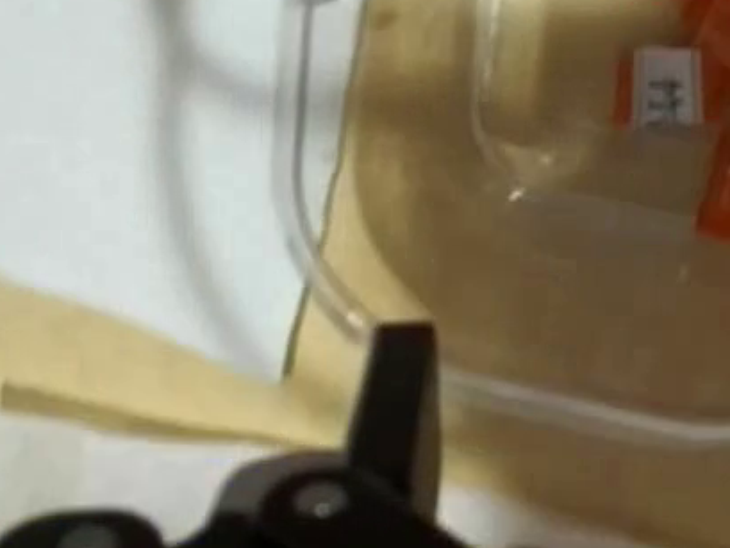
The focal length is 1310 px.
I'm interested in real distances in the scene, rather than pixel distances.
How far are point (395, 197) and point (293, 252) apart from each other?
0.111 ft

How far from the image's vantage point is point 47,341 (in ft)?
1.336

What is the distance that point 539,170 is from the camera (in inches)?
13.32

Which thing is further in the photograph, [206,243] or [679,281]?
[206,243]

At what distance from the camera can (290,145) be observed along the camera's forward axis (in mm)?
358

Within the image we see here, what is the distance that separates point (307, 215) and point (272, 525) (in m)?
0.252

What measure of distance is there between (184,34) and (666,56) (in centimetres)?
13.0

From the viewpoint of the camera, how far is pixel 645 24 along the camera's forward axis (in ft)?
1.039

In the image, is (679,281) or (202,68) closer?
(679,281)

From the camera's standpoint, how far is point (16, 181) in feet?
1.290

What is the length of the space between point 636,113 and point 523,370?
0.079 metres

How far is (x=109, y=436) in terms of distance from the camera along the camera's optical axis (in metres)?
0.408

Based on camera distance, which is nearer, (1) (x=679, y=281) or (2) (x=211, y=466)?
(1) (x=679, y=281)

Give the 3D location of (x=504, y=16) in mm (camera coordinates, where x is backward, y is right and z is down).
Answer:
(-329, 36, -65)

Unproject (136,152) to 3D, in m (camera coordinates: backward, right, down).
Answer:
(-0.376, -0.062, -0.034)

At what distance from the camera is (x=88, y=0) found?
367 millimetres

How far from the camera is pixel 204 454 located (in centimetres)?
39.7
